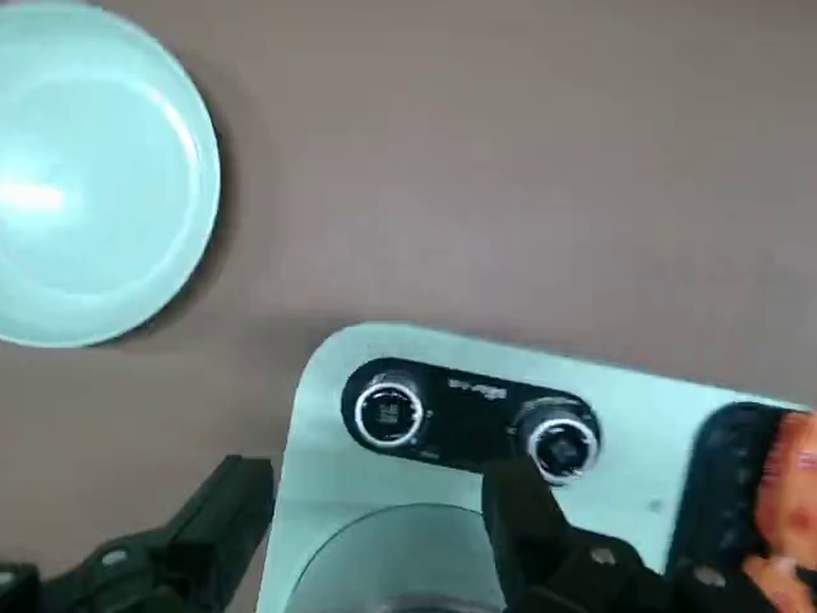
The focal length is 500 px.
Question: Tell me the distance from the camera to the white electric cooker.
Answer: Approx. 9.4 inches.

